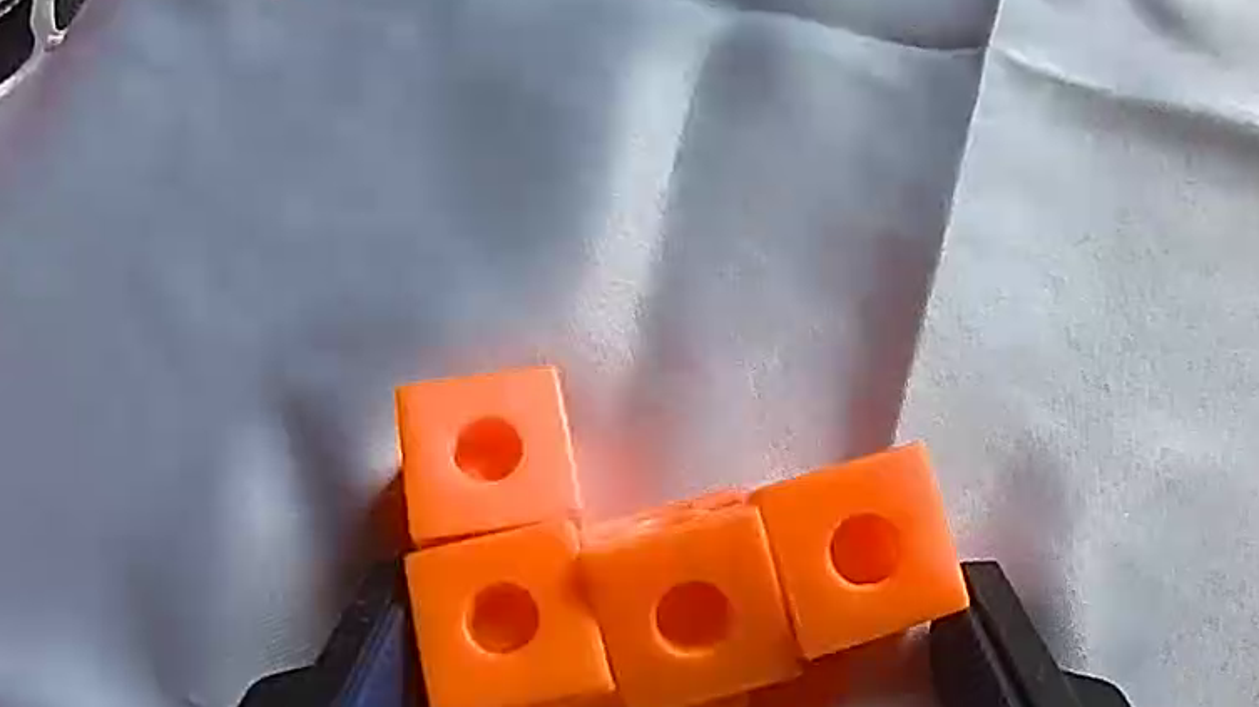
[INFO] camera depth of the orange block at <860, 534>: 0.108 m
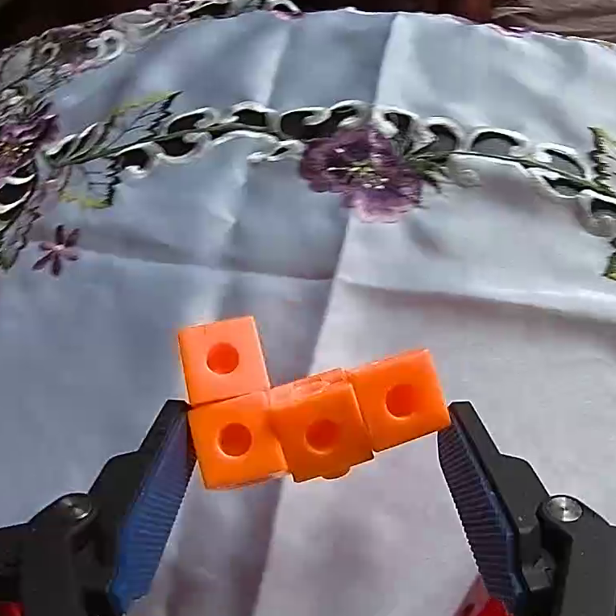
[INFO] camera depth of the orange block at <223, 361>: 0.116 m
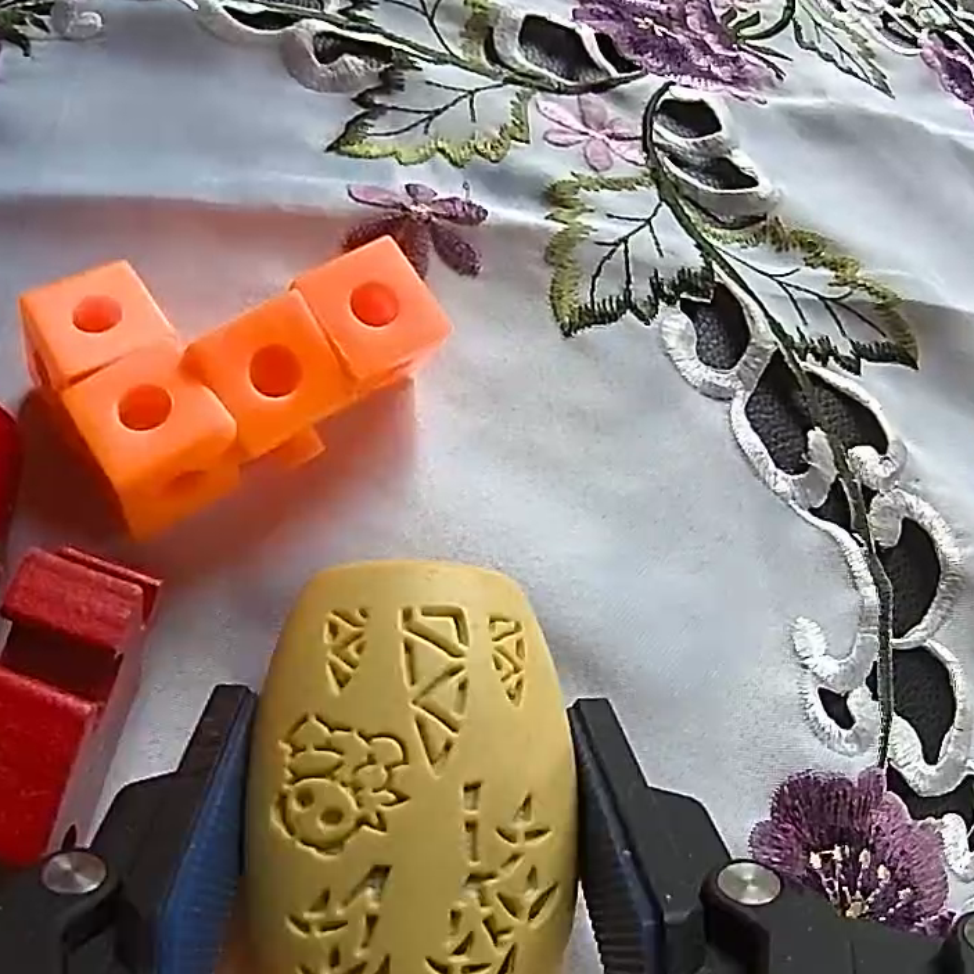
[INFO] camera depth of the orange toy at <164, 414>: 0.120 m
